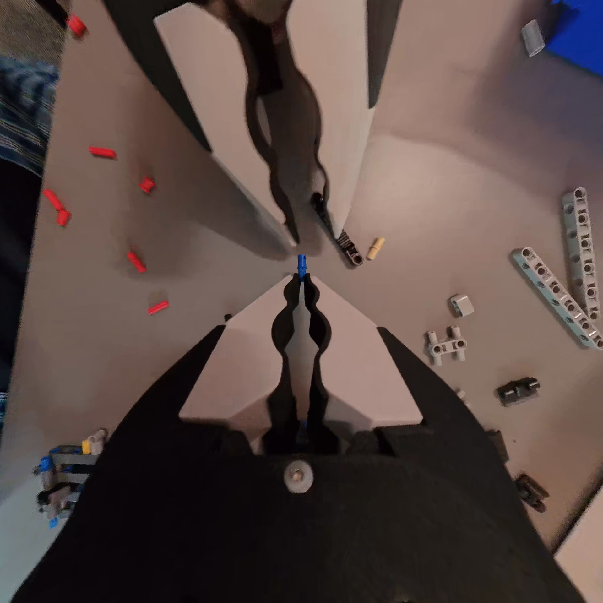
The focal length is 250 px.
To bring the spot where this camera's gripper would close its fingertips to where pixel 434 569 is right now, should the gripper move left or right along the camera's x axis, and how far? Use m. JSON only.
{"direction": "right", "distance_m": 0.020}

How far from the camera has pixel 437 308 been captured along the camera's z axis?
0.178 m

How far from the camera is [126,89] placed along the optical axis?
6.61 inches

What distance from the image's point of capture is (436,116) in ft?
0.540

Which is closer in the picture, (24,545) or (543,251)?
(543,251)

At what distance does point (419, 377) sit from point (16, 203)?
277 millimetres

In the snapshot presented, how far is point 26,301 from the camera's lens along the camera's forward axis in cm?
18.6

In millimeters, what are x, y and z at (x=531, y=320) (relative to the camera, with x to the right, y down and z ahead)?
(161, 13, 177)

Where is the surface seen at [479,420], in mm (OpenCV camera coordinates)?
(131, 87, 185)

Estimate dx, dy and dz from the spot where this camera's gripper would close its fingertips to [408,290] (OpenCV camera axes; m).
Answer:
(0.075, 0.007, 0.025)

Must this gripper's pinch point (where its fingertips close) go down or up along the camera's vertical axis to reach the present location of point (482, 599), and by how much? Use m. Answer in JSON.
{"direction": "down", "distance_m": 0.058}

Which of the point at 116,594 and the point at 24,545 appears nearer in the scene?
the point at 116,594

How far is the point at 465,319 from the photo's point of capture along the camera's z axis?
178mm

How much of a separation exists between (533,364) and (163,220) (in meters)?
0.280

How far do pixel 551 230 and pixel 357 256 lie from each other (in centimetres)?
13.0

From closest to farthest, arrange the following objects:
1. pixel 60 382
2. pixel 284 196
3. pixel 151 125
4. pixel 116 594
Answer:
pixel 116 594 < pixel 284 196 < pixel 151 125 < pixel 60 382

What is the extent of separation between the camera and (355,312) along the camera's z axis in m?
0.102

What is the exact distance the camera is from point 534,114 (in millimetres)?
162

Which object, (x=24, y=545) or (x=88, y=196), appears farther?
(x=24, y=545)

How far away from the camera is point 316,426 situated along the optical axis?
189 mm

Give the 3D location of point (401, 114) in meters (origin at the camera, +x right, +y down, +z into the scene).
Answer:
(0.065, -0.122, 0.165)

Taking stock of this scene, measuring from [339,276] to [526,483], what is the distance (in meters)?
0.202

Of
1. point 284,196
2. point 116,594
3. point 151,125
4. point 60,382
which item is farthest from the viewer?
point 60,382

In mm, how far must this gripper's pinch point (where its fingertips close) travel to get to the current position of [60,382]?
203

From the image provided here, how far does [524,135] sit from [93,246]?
30.1 centimetres

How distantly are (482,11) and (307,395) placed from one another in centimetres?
27.3

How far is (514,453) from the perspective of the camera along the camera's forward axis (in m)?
0.187
